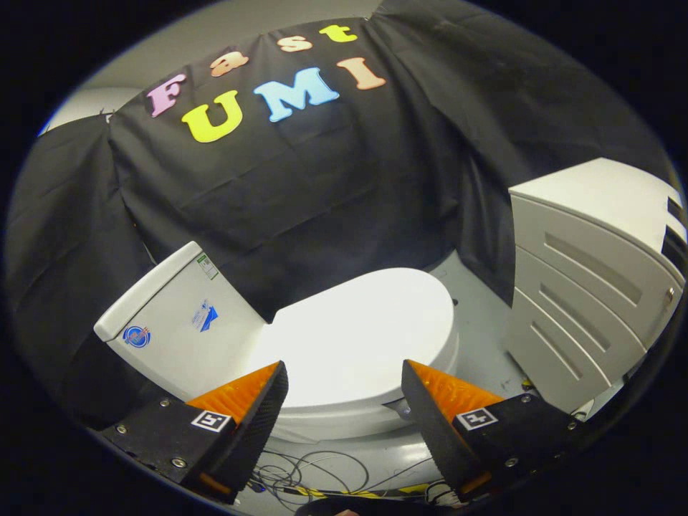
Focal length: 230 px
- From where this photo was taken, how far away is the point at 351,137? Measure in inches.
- Looks like 38.2 in.
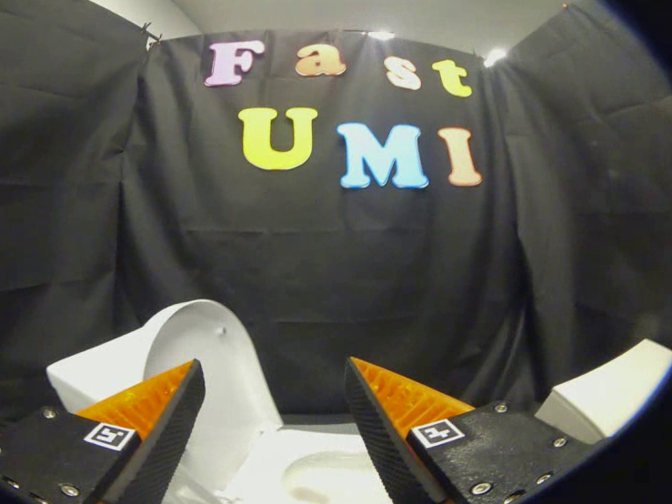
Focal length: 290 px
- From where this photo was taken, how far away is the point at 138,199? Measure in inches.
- Looks like 36.6 in.
